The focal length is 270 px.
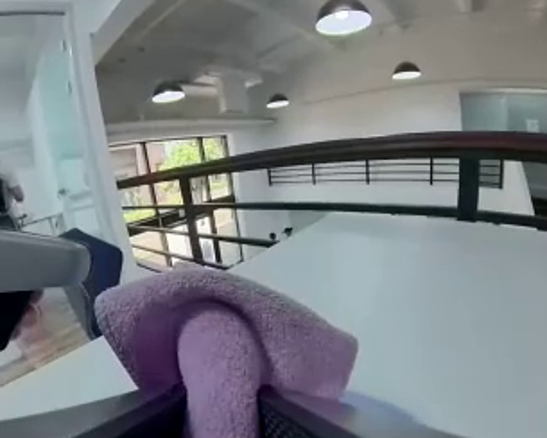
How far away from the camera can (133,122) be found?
4723 mm

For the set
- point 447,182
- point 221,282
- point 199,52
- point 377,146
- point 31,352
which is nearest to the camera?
point 221,282

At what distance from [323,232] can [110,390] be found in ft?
1.913

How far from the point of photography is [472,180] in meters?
0.738

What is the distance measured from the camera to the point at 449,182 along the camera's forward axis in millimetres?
6008

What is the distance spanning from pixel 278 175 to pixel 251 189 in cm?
115.6

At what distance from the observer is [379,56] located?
5627 millimetres

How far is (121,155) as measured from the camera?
530.8 cm

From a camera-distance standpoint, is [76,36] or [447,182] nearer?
[76,36]

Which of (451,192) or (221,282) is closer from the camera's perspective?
(221,282)

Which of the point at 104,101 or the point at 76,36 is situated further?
the point at 104,101

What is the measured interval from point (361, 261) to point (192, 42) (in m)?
5.639

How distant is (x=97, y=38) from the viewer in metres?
1.732

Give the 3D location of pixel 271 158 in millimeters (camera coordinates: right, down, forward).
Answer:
(-5, -253, 1145)

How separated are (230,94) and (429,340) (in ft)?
17.850

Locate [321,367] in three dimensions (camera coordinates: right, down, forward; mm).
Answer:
(23, 64, 108)

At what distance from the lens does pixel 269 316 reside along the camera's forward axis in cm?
10.5

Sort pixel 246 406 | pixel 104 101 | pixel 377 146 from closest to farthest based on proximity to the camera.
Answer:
pixel 246 406 < pixel 377 146 < pixel 104 101

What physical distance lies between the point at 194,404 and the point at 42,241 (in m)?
0.110

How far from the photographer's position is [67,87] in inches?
64.67

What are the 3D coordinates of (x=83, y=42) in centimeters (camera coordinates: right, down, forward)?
(-139.2, -143.4, 162.2)

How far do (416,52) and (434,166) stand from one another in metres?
2.521

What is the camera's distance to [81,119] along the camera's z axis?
1679 millimetres
